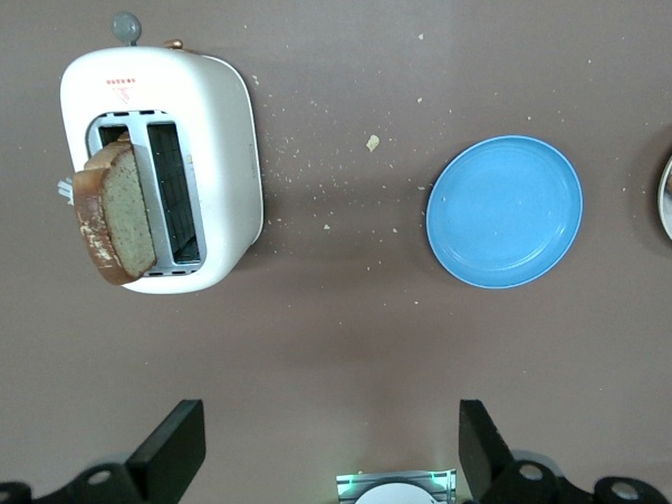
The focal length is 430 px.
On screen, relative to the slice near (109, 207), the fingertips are lower.
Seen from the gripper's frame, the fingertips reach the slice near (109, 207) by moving 7.2 in left, 3.0 in up and 6.8 in forward.
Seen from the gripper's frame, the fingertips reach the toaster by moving 5.6 in left, 6.5 in up and 8.4 in forward.
